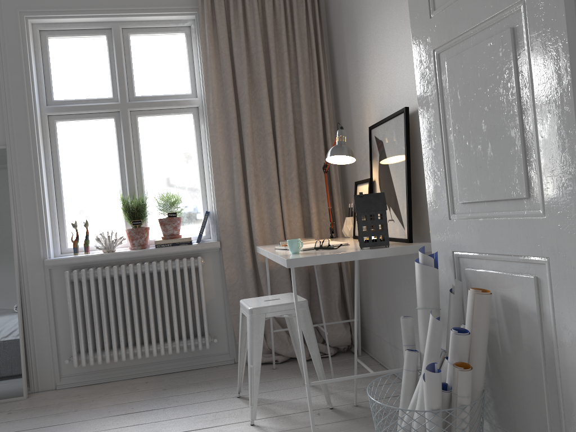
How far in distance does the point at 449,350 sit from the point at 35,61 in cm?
307

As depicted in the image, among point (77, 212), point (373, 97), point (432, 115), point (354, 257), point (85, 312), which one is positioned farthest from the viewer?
point (77, 212)

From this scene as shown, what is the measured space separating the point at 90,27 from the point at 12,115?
2.53 ft

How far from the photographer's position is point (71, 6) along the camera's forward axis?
10.5ft

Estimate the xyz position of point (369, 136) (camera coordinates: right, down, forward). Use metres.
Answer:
(0.45, -0.42, 2.72)

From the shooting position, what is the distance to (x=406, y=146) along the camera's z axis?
225 cm

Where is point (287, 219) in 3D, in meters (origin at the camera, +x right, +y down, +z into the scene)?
(0.00, 0.04, 3.28)

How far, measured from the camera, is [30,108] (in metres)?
3.14

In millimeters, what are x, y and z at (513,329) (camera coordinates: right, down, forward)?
(690, 353, 1529)

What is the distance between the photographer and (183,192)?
3436 millimetres

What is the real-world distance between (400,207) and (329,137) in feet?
3.71

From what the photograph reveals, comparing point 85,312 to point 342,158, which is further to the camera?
point 85,312

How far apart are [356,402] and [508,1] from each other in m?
1.84

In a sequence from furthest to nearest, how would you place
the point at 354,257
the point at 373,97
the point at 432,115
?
the point at 373,97 > the point at 354,257 > the point at 432,115

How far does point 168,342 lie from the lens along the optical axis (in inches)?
124

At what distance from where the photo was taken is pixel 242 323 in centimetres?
268

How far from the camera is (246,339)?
2690 millimetres

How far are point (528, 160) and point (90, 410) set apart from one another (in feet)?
8.15

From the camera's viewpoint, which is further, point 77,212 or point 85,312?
point 77,212

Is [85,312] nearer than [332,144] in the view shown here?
Yes

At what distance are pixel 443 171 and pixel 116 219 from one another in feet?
7.66

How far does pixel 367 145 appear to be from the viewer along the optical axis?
9.61 ft

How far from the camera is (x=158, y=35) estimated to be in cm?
342
